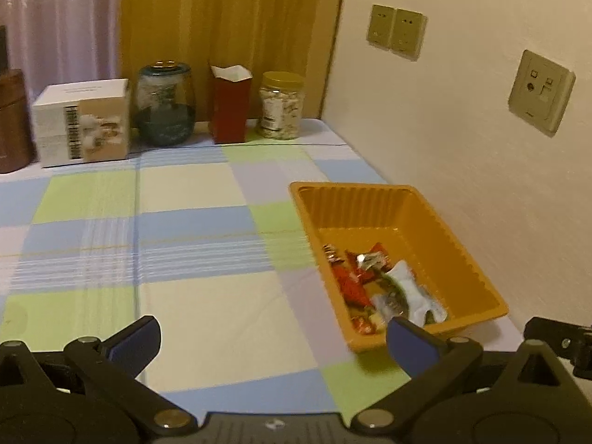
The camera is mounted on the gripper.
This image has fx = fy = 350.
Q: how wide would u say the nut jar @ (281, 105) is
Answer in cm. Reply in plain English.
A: The breadth of the nut jar @ (281, 105) is about 8.8 centimeters.
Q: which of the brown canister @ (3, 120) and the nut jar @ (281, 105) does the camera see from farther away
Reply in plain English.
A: Measured from the camera, the farther of the brown canister @ (3, 120) and the nut jar @ (281, 105) is the nut jar.
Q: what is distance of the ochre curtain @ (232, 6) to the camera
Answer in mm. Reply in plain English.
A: In this image, the depth of the ochre curtain @ (232, 6) is roughly 630 millimeters.
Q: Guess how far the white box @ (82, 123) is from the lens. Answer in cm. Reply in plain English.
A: Seen from the camera, the white box @ (82, 123) lies at a depth of 54.4 centimeters.
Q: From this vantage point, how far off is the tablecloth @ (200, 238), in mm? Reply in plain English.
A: The estimated depth of the tablecloth @ (200, 238) from the camera is 468 millimeters.
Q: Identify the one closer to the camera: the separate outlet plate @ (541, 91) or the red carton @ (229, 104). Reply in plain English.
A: Of the two, the separate outlet plate @ (541, 91) and the red carton @ (229, 104), the one nearest the camera is the separate outlet plate.
